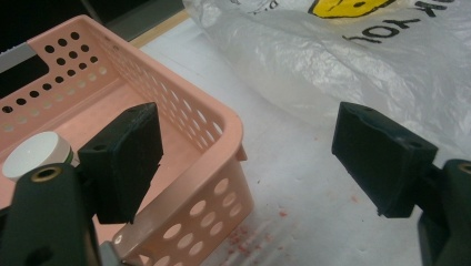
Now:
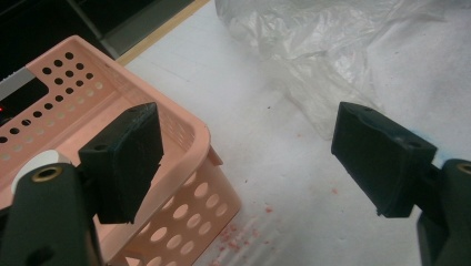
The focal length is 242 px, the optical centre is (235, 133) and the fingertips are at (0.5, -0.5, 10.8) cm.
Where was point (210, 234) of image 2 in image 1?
[220, 235]
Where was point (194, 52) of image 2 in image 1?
[206, 46]
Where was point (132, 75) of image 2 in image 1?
[148, 58]
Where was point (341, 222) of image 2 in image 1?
[361, 232]
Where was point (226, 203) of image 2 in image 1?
[240, 203]
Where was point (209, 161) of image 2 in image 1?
[234, 155]
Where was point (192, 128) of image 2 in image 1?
[220, 116]
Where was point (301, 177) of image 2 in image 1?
[318, 182]
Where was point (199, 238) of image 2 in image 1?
[209, 239]
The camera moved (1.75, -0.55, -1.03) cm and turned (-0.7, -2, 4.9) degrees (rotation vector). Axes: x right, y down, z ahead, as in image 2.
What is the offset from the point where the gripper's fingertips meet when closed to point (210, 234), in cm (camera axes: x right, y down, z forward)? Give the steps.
Match in image 1: (220, 235)
Lens distortion: small
Corrected for the turn = (220, 235) rotated by (0.7, 2, -4.9) degrees = (237, 232)
Shift in x = 237 - 210 = 27 px
Pixels from centre = 237 - 235 = 2 px
Depth = (focal length * move right - pixels from centre * move ahead) / shift = (242 * 1.75 - 2 * (-1.03)) / 27 = (423.5 - (-2.06)) / 27 = 425.56 / 27 = 15.8 cm
Right of the camera = (x - centre x) * depth / focal length = (210 - 235) * 15.8 / 242 = -1.6 cm
Down from the camera = (y - centre y) * depth / focal length = (234 - 133) * 15.8 / 242 = 6.6 cm
From the fingertips = (right, down, depth) - fingertips = (-1.6, 6.6, 15.8) - (0.5, -0.5, 10.8) = (-2.1, 7.1, 5.0) cm
Between the fingers? no
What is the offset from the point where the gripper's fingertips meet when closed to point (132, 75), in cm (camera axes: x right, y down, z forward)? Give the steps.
Match in image 1: (148, 58)
Lens distortion: small
Corrected for the turn = (148, 58) rotated by (0.7, 2, -4.9) degrees = (151, 63)
Shift in x = 151 - 132 = 19 px
Pixels from centre = 151 - 235 = -84 px
Depth = (focal length * move right - pixels from centre * move ahead) / shift = (242 * 1.75 - (-84) * (-1.03)) / 19 = (423.5 - 86.52) / 19 = 336.98 / 19 = 17.7 cm
Right of the camera = (x - centre x) * depth / focal length = (132 - 235) * 17.7 / 242 = -7.5 cm
Down from the camera = (y - centre y) * depth / focal length = (75 - 133) * 17.7 / 242 = -4.2 cm
From the fingertips = (right, down, depth) - fingertips = (-7.5, -4.2, 17.7) - (0.5, -0.5, 10.8) = (-8.0, -3.7, 6.9) cm
Between the fingers? no
